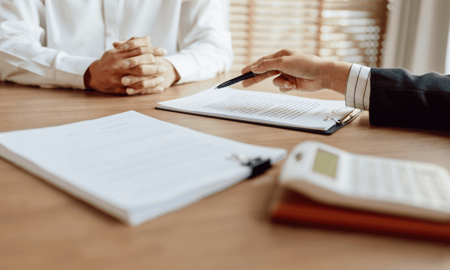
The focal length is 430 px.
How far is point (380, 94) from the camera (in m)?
0.635
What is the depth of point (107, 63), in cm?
78.9
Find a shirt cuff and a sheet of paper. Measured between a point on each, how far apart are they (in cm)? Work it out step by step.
Shirt cuff: at (358, 87), depth ≈ 65.2 cm
Sheet of paper: at (263, 107), depth ≈ 70.1 cm
Offset in the image plane ≈ 14.1 cm
Depth offset = 70.1 - 65.2 = 4.9 cm
Straight-line distance = sqrt(offset in the image plane^2 + depth offset^2) = sqrt(14.1^2 + 4.9^2) = 14.9 cm
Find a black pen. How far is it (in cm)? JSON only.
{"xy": [236, 80], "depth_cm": 74.4}
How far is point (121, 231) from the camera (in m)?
0.376
